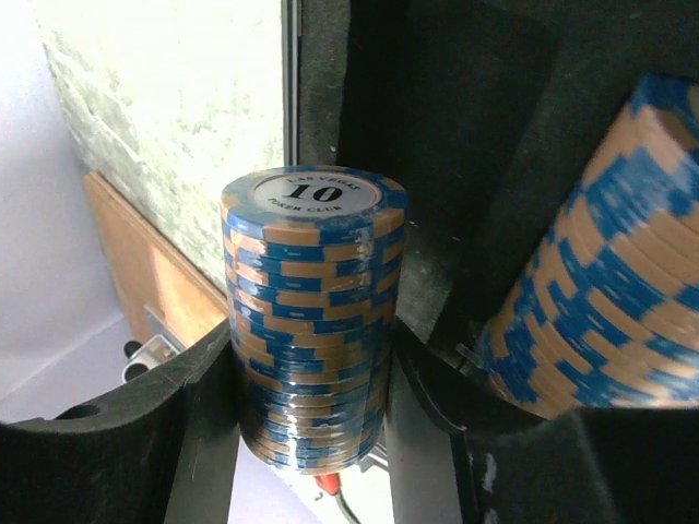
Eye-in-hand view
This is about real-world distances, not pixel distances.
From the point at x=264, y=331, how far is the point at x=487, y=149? 67 mm
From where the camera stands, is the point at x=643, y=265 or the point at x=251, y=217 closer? the point at x=643, y=265
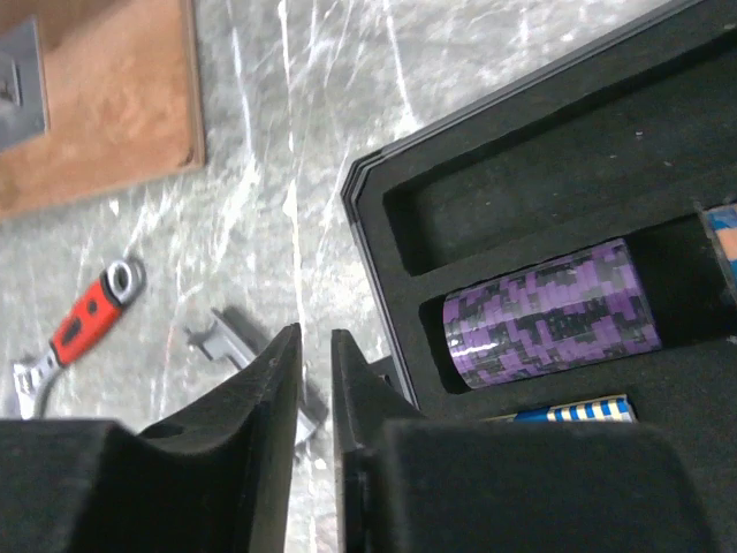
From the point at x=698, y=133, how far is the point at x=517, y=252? 75 mm
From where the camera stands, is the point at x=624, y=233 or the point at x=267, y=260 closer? the point at x=624, y=233
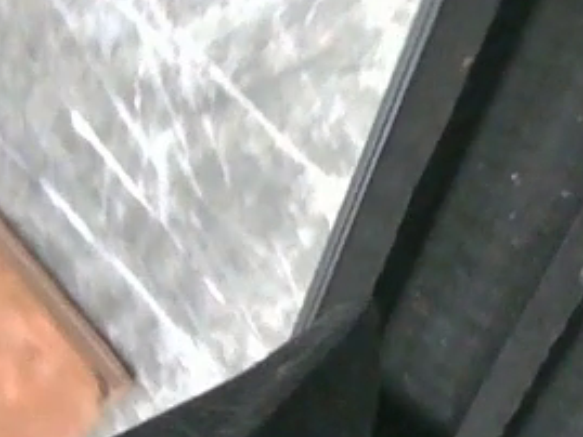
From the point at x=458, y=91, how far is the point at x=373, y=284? 64 mm
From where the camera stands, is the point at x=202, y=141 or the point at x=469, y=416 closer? the point at x=469, y=416
